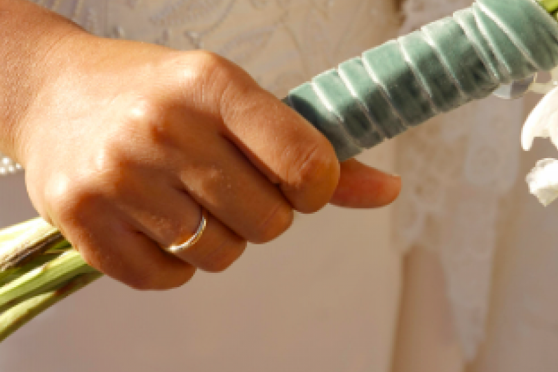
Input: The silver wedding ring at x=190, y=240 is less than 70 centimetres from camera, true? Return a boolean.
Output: True
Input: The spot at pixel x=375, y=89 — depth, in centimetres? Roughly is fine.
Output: Estimated at 37 centimetres.
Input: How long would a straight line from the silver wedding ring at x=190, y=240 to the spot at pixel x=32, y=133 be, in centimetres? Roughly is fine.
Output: Somewhere around 7 centimetres.
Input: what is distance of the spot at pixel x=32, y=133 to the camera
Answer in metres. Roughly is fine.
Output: Its depth is about 0.40 metres.
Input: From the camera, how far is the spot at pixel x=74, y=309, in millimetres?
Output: Roughly 540 millimetres.
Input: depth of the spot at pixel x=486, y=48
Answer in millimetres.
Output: Roughly 356 millimetres.
